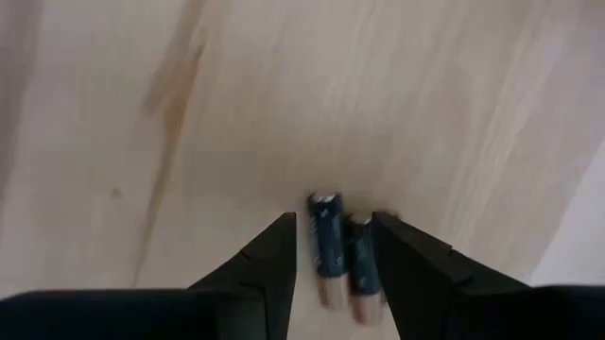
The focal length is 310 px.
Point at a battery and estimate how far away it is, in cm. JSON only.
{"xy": [324, 204], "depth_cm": 11.8}
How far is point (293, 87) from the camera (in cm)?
11.4
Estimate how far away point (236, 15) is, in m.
0.105
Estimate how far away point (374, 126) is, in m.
0.124
